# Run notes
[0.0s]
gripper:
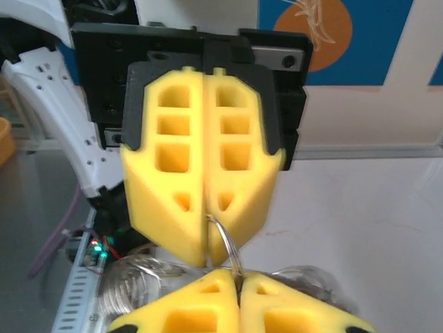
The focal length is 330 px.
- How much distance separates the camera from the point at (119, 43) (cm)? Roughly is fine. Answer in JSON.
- {"estimate_cm": 13}
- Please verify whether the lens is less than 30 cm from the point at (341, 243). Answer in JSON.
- {"estimate": false}
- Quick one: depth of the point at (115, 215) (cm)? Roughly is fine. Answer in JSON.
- {"estimate_cm": 46}
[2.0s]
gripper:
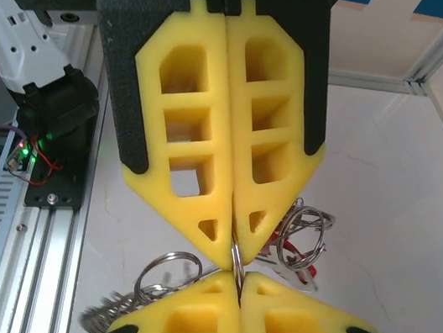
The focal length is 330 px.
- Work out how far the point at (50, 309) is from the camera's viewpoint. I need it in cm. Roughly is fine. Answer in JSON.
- {"estimate_cm": 39}
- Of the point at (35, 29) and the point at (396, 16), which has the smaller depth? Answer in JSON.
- {"estimate": "point at (35, 29)"}
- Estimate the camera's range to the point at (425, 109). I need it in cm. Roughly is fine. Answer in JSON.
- {"estimate_cm": 72}
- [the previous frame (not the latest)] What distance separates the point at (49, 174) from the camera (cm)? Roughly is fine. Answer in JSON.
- {"estimate_cm": 69}
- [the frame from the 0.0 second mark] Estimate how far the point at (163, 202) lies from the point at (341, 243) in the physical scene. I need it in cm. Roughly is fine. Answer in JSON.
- {"estimate_cm": 54}
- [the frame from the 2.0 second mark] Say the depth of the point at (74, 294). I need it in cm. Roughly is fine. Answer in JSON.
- {"estimate_cm": 40}
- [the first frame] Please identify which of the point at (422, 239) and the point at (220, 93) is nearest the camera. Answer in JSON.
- {"estimate": "point at (220, 93)"}
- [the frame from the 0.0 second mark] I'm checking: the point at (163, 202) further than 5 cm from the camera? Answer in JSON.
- {"estimate": true}
